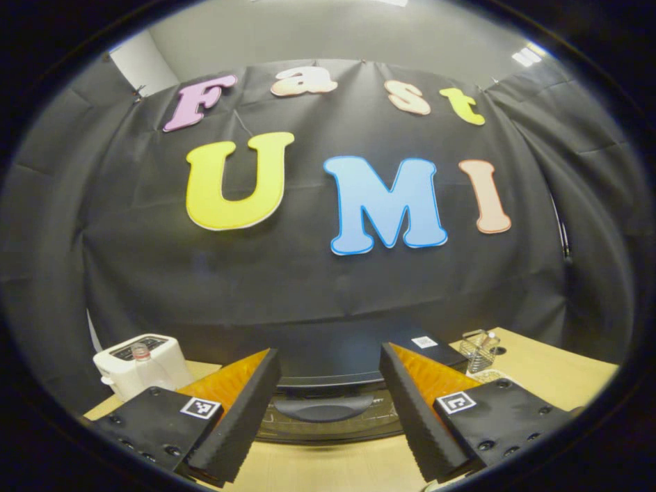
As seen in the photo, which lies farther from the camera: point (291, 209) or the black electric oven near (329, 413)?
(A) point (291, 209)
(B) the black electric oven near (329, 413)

A

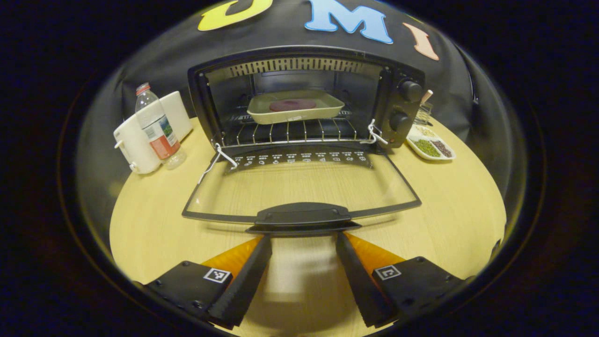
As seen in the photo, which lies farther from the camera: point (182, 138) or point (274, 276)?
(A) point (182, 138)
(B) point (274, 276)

A

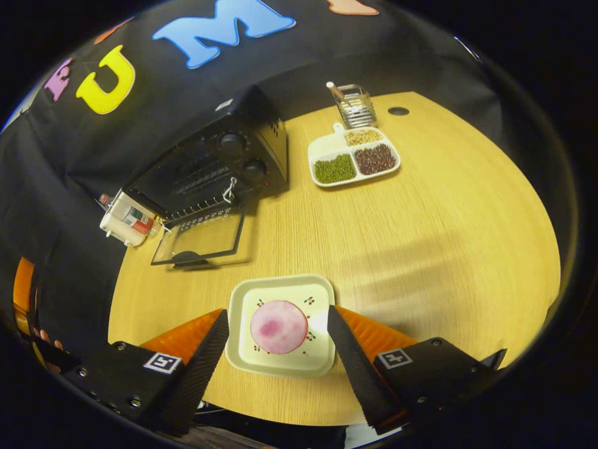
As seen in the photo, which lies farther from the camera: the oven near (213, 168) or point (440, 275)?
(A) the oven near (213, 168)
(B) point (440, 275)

A

